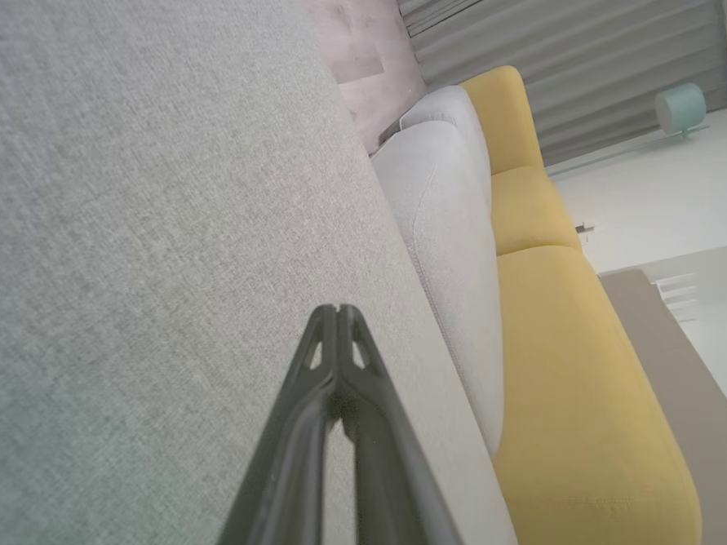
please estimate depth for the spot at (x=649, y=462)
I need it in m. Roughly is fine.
0.77 meters
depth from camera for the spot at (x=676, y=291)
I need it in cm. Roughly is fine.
179 centimeters
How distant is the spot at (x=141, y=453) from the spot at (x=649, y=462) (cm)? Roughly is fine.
94 centimeters
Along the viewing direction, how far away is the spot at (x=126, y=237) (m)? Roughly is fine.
0.13 meters
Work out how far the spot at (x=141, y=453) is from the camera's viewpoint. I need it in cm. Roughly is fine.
12 centimeters
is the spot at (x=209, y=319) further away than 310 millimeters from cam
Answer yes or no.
no
